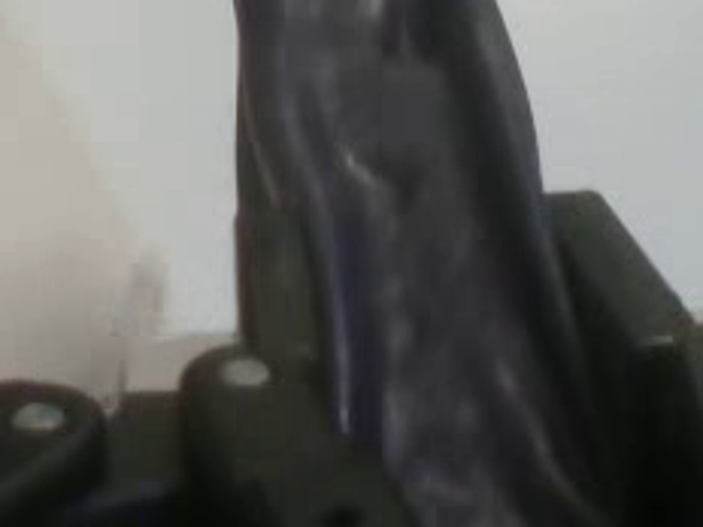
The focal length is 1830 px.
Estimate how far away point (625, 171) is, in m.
0.352
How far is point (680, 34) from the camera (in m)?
0.387
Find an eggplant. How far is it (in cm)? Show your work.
Pixel: (380, 180)
Edges: (238, 138), (520, 70)
Apparent span = √((520 - 238)² + (138 - 70)²) = 290 px
Actual span ≈ 2.9 cm
Depth = focal length × actual span / apparent span = 1830 × 2.9 / 290 = 18.3 cm
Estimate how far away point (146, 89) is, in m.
0.365
